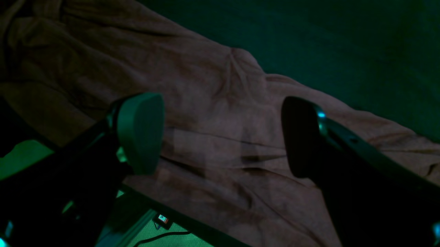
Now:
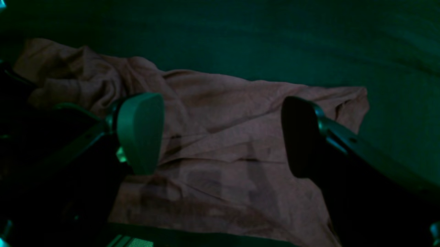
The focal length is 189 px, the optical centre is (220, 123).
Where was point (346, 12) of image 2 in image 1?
out of view
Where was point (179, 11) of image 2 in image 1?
[299, 13]
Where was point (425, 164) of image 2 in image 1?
out of view
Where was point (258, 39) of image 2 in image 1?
[375, 66]
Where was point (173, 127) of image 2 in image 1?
[257, 132]
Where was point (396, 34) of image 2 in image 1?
out of view
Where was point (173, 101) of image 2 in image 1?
[266, 106]
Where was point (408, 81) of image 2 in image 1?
out of view
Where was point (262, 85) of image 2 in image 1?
[364, 116]
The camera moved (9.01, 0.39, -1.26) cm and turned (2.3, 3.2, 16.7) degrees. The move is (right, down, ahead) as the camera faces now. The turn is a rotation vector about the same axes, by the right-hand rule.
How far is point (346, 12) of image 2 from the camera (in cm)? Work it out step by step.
Same point in image 1: out of view, so can't triangulate
Depth ≈ 23.4 cm
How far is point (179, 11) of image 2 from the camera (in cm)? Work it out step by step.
Same point in image 1: (299, 13)
Lens distortion: small
With the camera's turn undone = (299, 13) rotated by (-2.3, -3.2, -16.7) degrees = (253, 9)
Disparity in x = 253 - 179 = 74 px
Pixels from centre = 253 - 220 = 33 px
Depth = (focal length × move right - pixels from centre × move ahead) / disparity = (189 × 9.01 - 33 × (-1.26)) / 74 = (1702.89 - (-41.58)) / 74 = 1744.47 / 74 = 23.6 cm
